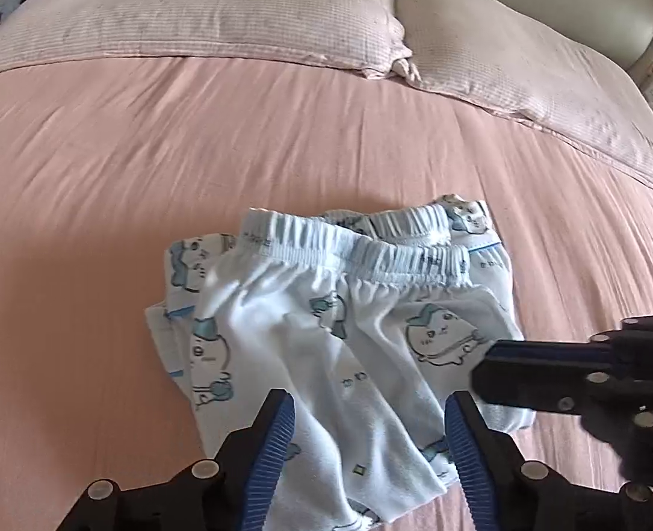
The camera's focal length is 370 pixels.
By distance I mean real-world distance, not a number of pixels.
Input: What's the as-the-crow-flies distance from the spot at (585, 23) to the spot at (322, 15)?
Output: 66.6 cm.
Input: Find the distance between the spot at (491, 157) and the camera.
Output: 35.2 cm.
Input: hey which is further back, the spot at (585, 23) or the spot at (365, 22)
Output: The spot at (585, 23).
